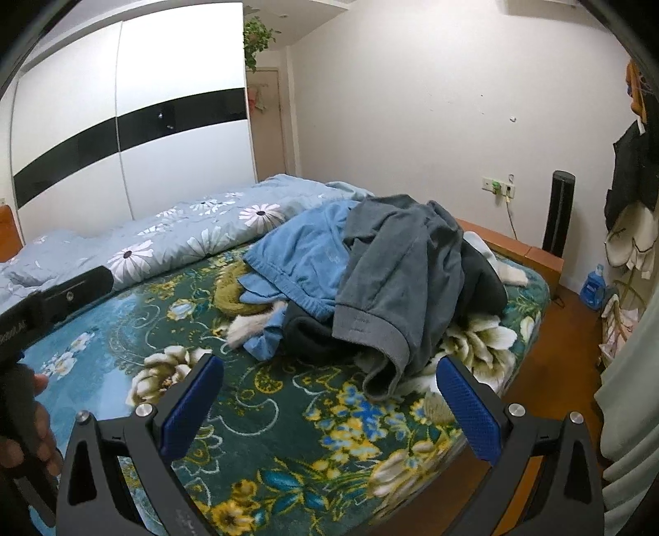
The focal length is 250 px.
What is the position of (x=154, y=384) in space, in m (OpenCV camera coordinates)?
(-0.271, 0.157, 0.303)

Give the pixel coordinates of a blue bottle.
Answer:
(593, 284)

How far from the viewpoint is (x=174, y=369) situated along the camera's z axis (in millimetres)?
332

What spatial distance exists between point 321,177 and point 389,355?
10.591ft

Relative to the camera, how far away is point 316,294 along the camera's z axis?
343 mm

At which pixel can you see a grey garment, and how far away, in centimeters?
[404,271], 32.3 centimeters

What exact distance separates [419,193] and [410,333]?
203.8 centimetres

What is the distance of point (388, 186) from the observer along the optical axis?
2.273 metres

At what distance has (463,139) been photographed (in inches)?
56.14

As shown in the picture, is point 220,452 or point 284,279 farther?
point 284,279

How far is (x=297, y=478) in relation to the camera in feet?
0.661

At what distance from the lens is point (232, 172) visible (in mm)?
1773

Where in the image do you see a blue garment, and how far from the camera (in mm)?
[304,251], 397 mm

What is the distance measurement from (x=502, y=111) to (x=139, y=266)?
6.791 ft

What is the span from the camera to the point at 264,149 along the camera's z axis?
10.549 feet

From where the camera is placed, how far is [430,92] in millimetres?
1430

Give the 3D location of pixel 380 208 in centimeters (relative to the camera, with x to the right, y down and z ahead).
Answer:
(9.1, -13.1, 42.5)

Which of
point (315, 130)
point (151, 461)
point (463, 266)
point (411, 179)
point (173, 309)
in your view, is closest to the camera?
point (151, 461)

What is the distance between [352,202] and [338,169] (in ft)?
8.417

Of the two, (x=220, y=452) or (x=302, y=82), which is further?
(x=302, y=82)
